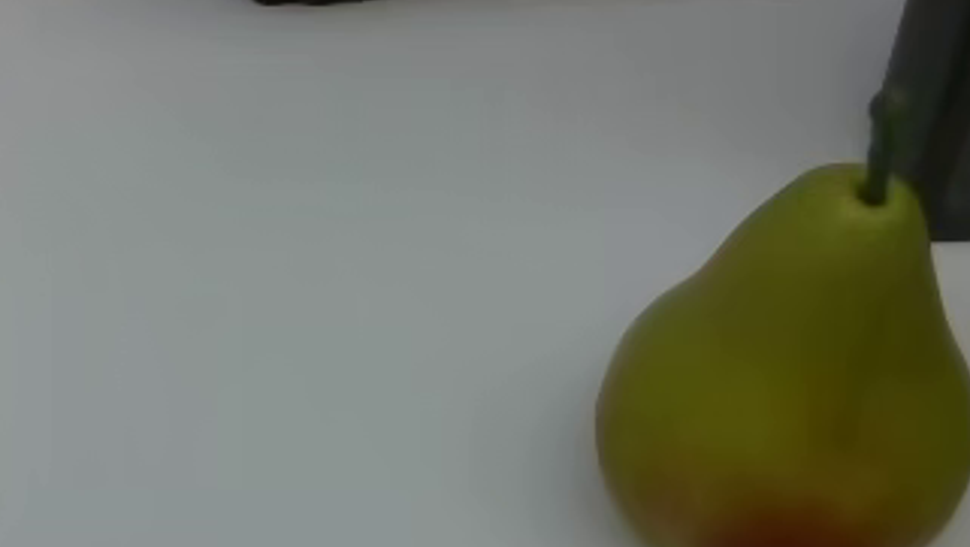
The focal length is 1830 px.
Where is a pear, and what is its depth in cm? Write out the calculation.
Location: (793, 424)
Edges: (649, 544), (938, 291)
Span in pixels = √((938 − 649)² + (544 − 291)²) = 384 px
Physical span ≈ 7.1 cm
Depth = focal length × physical span ÷ span in pixels = 1830 × 7.1 ÷ 384 = 33.8 cm
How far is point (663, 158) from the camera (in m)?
0.45
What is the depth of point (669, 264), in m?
0.42
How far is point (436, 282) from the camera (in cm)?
42.3
